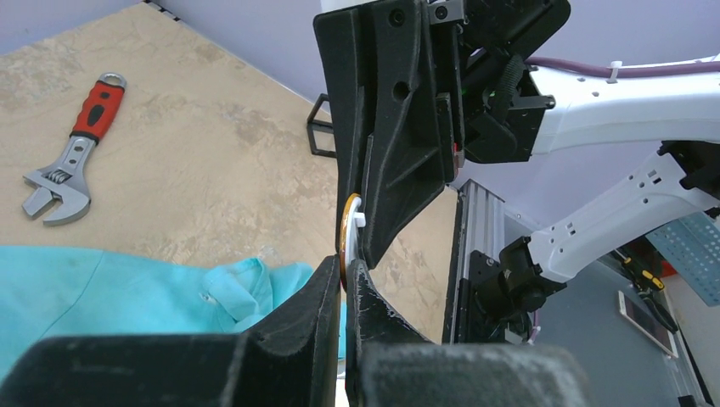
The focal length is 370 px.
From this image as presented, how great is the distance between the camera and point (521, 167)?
2.500 feet

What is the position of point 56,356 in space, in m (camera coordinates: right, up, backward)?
(-0.027, -0.013, -0.032)

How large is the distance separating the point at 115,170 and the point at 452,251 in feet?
1.74

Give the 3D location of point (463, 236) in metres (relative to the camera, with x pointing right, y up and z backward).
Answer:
(0.188, -0.060, -0.699)

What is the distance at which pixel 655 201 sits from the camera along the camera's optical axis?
0.38 meters

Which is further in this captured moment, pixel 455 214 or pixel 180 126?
pixel 455 214

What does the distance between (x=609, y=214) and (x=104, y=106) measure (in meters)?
0.65

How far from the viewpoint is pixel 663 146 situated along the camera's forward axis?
37.6cm

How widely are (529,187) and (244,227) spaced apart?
60.0 cm

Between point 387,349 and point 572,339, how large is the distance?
30.47 inches

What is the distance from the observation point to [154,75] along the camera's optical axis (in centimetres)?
57.1

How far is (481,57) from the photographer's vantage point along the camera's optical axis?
25.6 cm

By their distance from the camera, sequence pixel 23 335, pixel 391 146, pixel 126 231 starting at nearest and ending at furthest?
pixel 391 146, pixel 23 335, pixel 126 231

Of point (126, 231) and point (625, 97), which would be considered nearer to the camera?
point (625, 97)

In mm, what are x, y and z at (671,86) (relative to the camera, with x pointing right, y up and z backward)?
(243, 94, -287)

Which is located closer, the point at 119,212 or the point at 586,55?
the point at 119,212

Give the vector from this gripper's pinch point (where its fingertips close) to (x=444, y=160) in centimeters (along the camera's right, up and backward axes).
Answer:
(5.2, 4.9, -5.9)

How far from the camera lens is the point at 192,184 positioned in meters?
0.49

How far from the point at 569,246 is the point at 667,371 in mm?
539

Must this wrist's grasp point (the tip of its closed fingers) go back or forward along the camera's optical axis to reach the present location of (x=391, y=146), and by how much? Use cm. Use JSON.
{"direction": "forward", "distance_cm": 1.9}

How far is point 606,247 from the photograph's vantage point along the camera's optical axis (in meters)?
0.44

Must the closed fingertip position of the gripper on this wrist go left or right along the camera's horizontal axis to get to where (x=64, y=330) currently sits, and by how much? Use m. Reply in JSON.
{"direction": "left", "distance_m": 0.268}

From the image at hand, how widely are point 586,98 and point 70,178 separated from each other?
524 mm

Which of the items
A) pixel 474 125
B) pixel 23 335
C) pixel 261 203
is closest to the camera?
pixel 474 125

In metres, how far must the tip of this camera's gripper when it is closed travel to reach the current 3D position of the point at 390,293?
0.41

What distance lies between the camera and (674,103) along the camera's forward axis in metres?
0.29

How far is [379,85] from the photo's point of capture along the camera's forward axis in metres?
0.17
